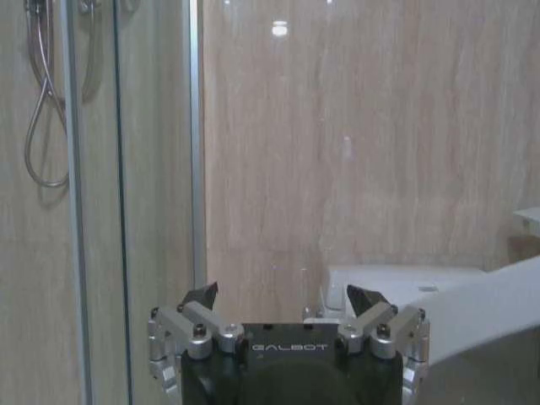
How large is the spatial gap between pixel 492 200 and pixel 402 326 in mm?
881

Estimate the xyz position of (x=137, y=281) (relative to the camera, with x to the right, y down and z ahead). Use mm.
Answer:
(-277, 114, 559)

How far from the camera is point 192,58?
2.576 feet

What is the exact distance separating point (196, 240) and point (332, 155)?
1.493 feet

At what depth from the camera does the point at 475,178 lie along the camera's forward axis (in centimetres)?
79.7

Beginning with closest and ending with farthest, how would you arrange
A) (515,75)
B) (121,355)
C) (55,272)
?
(121,355) → (515,75) → (55,272)

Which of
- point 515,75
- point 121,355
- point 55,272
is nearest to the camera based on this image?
point 121,355

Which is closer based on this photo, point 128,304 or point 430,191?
point 128,304

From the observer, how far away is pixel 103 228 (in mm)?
497

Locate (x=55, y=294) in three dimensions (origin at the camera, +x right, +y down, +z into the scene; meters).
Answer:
(-0.704, 0.213, 0.879)

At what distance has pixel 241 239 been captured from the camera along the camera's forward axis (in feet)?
2.792

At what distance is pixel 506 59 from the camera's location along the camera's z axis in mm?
770

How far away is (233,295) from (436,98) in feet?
2.473

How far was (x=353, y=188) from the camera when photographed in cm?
81.9

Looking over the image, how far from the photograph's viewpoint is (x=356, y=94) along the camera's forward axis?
0.797 m

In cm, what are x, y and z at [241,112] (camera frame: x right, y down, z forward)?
(-9.3, -21.3, 81.9)

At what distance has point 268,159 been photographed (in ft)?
2.713

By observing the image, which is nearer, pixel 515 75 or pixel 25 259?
pixel 515 75

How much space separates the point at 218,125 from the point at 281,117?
0.631 feet

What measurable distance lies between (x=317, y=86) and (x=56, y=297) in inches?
37.98

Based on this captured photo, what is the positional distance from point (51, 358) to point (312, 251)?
0.890 metres

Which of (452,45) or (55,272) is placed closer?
(452,45)

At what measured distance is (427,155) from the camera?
800mm
